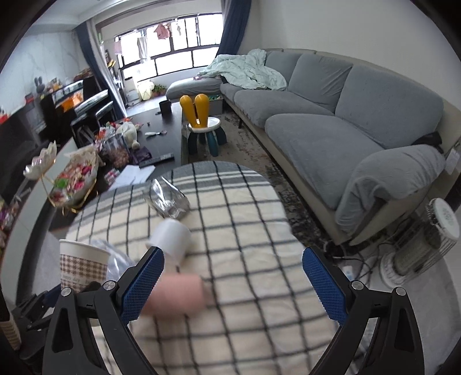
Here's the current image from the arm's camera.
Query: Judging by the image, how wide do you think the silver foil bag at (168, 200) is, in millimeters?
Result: 63
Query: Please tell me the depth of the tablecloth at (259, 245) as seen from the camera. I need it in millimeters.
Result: 319
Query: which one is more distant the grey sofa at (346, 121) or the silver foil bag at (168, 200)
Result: grey sofa
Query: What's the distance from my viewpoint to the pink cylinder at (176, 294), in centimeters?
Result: 20.8
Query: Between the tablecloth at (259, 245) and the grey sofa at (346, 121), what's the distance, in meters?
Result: 1.129
